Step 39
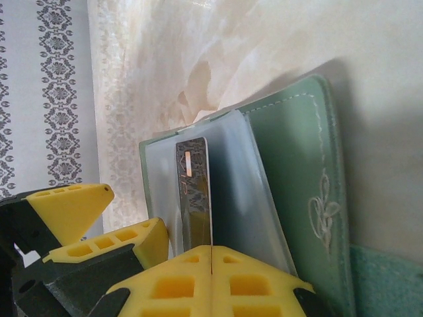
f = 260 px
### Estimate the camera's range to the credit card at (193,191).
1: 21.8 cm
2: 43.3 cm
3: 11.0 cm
3

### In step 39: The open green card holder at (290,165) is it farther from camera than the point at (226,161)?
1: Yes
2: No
2

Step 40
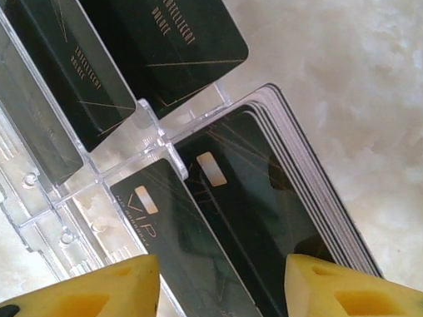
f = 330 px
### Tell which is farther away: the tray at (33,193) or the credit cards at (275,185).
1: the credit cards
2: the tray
2

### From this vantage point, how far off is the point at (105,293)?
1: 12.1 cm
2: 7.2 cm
2

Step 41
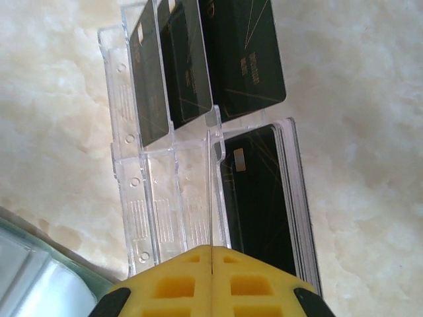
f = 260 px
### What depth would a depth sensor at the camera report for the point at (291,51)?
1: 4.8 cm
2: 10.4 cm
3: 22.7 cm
3

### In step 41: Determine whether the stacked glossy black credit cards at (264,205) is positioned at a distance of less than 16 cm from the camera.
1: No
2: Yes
2

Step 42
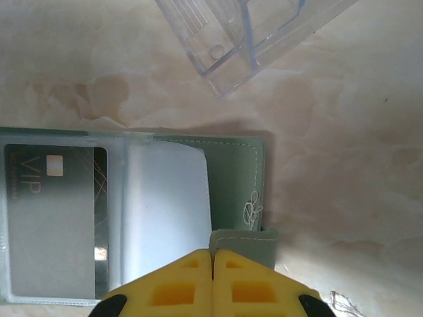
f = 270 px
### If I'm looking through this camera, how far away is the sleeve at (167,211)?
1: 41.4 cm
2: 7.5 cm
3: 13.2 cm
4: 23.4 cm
3

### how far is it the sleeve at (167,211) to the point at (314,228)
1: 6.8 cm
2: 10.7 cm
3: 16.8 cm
1

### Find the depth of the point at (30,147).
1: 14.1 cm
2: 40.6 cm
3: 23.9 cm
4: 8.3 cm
1

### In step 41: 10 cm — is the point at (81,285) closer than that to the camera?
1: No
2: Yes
1

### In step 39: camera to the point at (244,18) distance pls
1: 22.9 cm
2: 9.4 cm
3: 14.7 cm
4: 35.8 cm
2

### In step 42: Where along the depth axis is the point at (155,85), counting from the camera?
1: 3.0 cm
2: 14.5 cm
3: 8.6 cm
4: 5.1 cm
2

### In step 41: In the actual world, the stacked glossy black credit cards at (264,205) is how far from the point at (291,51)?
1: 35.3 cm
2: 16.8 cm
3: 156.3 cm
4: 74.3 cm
2

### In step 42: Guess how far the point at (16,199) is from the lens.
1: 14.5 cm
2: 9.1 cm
1

